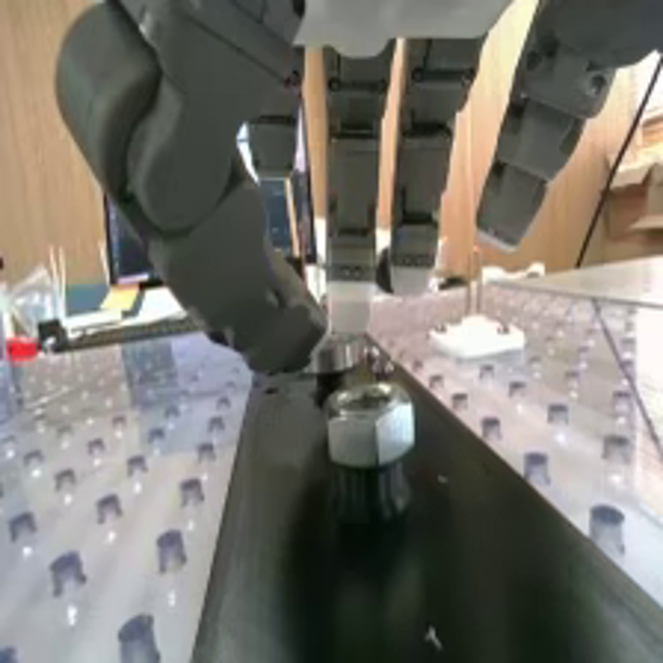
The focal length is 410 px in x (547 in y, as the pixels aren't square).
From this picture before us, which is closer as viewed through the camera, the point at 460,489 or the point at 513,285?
the point at 460,489

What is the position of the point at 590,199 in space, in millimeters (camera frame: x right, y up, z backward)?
(1844, 712, -2912)

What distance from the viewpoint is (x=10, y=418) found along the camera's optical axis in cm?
21.6

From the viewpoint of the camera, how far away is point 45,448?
171mm

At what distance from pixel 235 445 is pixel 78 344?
2.811ft

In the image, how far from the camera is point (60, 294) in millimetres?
1143

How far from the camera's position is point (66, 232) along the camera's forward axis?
2453 mm

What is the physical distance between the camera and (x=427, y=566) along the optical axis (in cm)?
7.1

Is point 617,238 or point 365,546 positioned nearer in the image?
point 365,546

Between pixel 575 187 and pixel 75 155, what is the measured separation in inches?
131.24

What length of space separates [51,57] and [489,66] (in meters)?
2.747

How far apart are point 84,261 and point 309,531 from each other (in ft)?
9.406

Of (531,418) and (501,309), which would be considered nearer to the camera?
(531,418)

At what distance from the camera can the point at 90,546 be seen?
104 millimetres

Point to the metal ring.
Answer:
[341,356]

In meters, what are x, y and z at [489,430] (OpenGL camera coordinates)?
(0.050, -0.025, -0.131)

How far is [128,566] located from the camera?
0.311 ft

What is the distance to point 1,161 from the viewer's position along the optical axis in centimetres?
238.1
